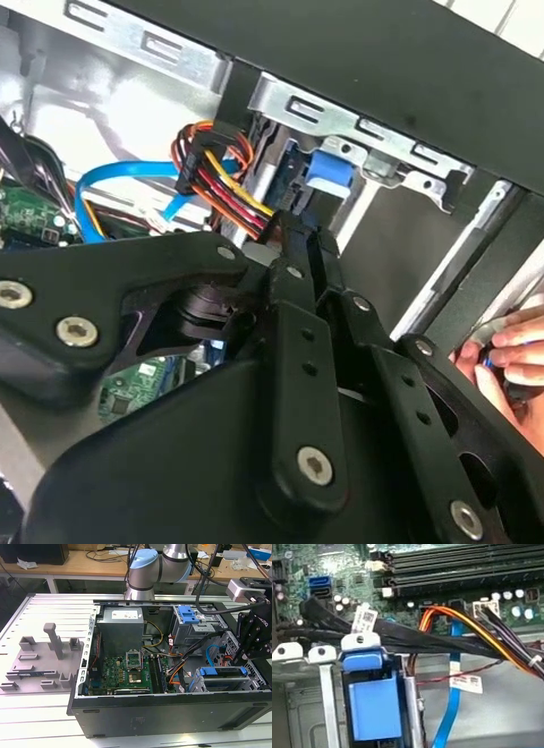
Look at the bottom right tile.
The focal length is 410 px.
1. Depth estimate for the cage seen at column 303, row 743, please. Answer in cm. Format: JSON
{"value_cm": 33}
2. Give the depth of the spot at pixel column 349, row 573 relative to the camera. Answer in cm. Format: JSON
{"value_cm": 33}
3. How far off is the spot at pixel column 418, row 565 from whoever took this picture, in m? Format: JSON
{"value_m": 0.32}
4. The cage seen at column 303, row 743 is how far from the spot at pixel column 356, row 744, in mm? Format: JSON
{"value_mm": 163}
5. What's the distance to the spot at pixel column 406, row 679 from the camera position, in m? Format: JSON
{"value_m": 0.19}
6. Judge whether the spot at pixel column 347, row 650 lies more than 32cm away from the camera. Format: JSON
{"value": false}
